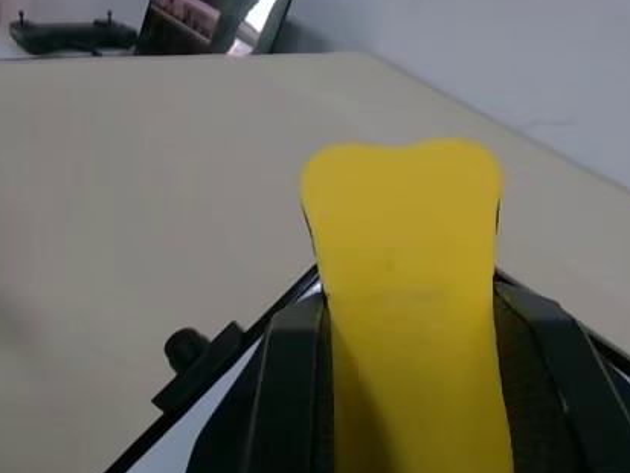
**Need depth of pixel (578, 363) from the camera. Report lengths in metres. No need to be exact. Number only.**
0.07

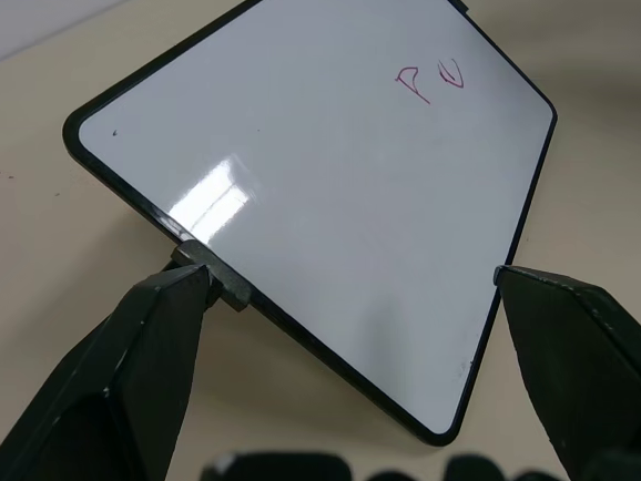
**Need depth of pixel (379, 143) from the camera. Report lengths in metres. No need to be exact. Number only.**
0.22

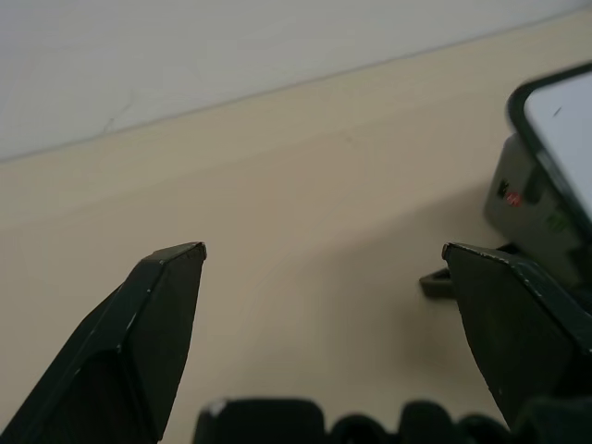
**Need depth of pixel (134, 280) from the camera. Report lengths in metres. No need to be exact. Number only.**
0.07

